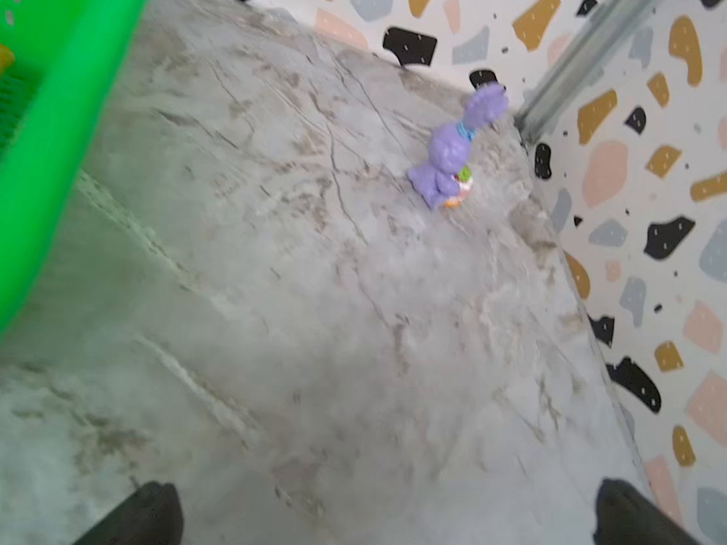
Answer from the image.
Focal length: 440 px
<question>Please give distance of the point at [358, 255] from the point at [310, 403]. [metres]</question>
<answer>0.093 m</answer>
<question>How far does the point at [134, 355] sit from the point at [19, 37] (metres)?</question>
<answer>0.172 m</answer>
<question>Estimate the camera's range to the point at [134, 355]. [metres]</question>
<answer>0.196 m</answer>
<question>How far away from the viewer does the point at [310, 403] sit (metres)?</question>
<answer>0.216 m</answer>
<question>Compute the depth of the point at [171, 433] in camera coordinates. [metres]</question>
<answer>0.187 m</answer>
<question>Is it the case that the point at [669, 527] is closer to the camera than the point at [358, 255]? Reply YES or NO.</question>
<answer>YES</answer>
